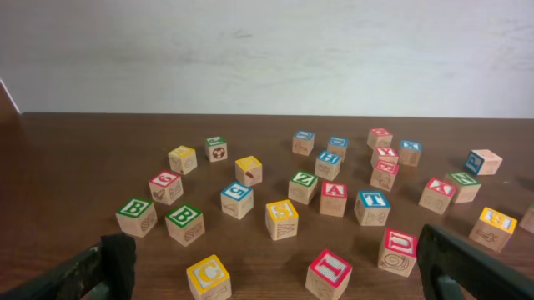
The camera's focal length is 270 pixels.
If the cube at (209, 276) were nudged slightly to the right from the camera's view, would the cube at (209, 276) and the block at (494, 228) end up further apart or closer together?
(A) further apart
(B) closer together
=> (B) closer together
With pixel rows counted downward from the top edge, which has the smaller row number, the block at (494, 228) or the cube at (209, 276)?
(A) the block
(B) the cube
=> (A) the block
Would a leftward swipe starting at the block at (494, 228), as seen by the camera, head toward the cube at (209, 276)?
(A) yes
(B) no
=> (A) yes
